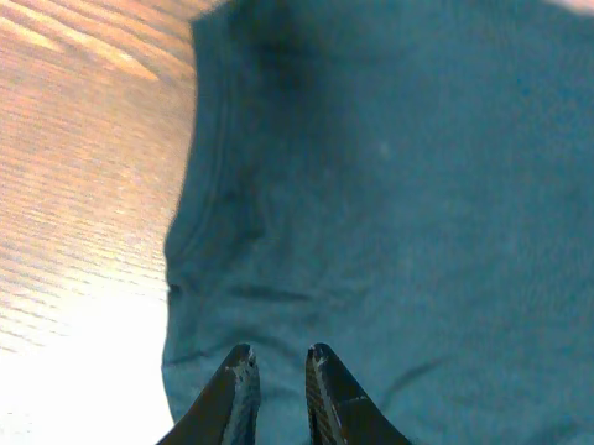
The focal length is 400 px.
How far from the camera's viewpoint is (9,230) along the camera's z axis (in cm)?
22.7

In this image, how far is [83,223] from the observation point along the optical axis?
23.7cm

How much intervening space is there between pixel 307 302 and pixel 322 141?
4.31 inches

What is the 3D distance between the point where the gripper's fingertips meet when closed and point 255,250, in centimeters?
16.8

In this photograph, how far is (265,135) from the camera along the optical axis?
268mm

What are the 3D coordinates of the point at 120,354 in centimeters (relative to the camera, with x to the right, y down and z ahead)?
(-10.6, 7.9, 23.6)

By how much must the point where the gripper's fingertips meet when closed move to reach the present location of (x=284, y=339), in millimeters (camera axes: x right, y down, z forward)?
(-4, 42, 166)

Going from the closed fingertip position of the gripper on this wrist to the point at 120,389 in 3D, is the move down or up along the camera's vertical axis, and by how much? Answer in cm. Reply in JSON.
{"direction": "down", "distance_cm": 6.6}

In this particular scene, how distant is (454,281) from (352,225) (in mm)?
87

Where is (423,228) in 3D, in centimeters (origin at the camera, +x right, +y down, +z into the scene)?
(9.0, 0.4, 29.1)

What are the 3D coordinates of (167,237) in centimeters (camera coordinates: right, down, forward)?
(-8.1, 1.0, 24.8)

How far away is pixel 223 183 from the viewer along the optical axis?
0.850 feet

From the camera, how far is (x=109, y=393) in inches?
9.18

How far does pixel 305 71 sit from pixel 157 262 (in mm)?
162

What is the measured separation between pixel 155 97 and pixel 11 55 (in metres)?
0.087

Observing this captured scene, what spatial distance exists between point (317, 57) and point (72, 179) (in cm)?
18.0

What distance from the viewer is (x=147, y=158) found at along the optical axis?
249mm

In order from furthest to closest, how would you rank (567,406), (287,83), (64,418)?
(567,406) > (287,83) > (64,418)

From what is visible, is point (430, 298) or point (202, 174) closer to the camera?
point (202, 174)

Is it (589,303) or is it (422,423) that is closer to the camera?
(422,423)

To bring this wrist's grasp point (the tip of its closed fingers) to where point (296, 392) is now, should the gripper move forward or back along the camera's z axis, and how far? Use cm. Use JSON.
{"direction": "back", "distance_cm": 2.7}

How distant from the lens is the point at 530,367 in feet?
0.991

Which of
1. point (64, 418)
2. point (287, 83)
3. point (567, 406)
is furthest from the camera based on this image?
point (567, 406)

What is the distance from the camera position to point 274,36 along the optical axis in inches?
10.82

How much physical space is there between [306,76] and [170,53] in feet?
0.300

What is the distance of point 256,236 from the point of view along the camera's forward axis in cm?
26.2

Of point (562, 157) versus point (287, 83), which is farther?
point (562, 157)
